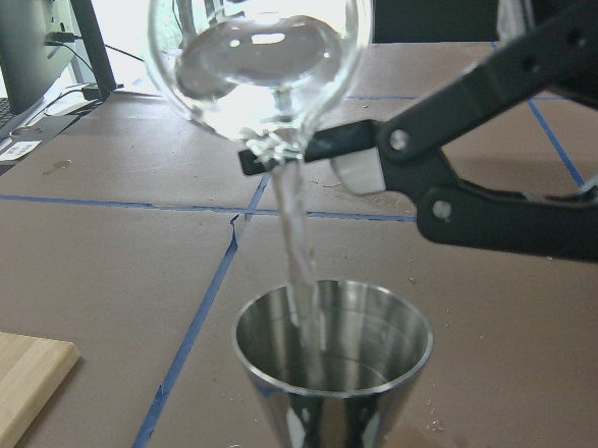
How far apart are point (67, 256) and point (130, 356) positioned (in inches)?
7.32

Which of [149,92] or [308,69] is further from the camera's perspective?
[149,92]

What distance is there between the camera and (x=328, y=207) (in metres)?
0.577

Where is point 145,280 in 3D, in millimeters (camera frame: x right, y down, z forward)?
(-157, 58, 481)

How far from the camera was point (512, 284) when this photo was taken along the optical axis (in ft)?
1.465

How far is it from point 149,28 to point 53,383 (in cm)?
34.9

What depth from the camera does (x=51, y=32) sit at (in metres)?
0.957

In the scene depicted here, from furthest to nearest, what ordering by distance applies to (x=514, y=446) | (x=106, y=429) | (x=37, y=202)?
(x=37, y=202) → (x=106, y=429) → (x=514, y=446)

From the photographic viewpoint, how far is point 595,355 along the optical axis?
0.373 m

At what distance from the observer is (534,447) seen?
0.315 meters

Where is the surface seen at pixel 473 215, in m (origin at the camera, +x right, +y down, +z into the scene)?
(0.043, -0.002, 0.118)

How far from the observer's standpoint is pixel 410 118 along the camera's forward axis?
0.115m

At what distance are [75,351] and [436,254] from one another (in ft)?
1.152

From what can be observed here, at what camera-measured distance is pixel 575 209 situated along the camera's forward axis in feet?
0.358

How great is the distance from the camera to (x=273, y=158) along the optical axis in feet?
0.427

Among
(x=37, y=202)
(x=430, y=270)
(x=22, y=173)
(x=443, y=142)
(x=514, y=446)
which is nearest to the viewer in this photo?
(x=443, y=142)

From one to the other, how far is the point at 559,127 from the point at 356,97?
34.5 cm

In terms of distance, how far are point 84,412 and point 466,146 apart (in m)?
0.586

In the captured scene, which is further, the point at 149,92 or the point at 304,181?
the point at 149,92

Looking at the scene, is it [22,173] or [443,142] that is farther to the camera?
[22,173]

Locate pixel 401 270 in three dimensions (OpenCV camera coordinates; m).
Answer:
(0.102, 0.046, 0.472)

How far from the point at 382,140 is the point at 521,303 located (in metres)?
0.366

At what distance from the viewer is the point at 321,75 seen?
0.122m
